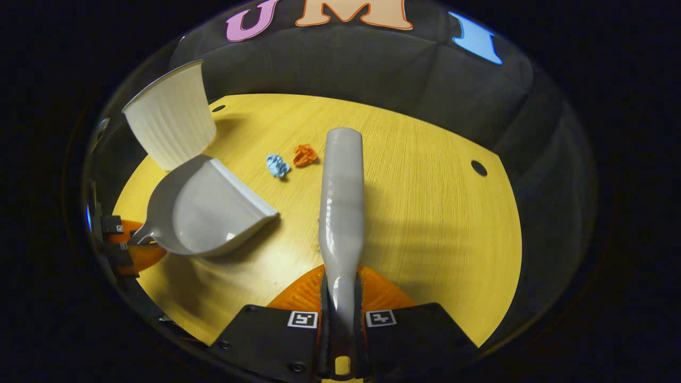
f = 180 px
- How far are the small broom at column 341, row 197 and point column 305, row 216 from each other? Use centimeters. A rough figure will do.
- About 10 cm.
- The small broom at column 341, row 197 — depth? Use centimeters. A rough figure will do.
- Depth: 12 cm.
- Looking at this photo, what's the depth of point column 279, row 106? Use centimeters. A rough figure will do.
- I'd estimate 36 cm.
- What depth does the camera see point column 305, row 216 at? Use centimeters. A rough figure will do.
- Depth: 21 cm.
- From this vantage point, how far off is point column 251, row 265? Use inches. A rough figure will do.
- Estimated at 7 in.
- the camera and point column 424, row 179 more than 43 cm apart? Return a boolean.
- False
